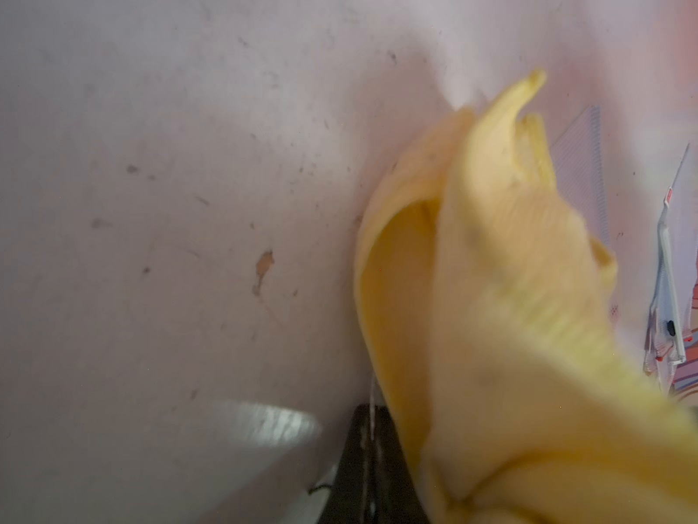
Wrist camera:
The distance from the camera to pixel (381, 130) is 3.3 in.
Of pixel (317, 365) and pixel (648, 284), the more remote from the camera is pixel (648, 284).
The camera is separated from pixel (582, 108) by 6.5 in.
